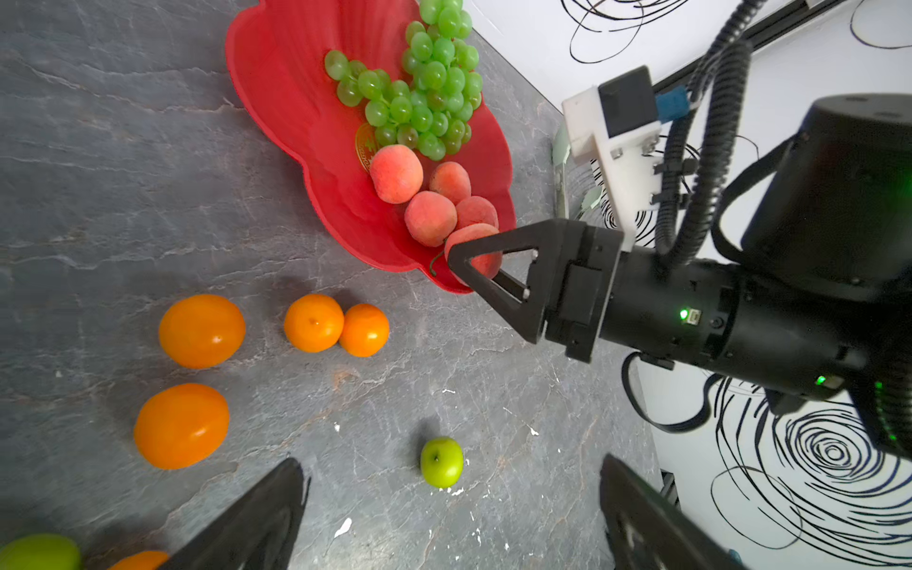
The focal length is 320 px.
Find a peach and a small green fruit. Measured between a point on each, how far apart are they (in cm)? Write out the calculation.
Peach: at (397, 173), depth ≈ 24.0 cm
Small green fruit: at (441, 454), depth ≈ 22.6 cm
Gap in the image plane ≈ 19.4 cm
Depth gap = 24.0 - 22.6 = 1.4 cm
Total distance = √(gap in the image plane² + depth gap²) = √(19.4² + 1.4²) = 19.5 cm
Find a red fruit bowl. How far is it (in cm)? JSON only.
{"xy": [283, 34], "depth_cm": 20.3}
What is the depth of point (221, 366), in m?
0.167
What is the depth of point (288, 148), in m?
0.167
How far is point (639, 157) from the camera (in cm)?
18.1
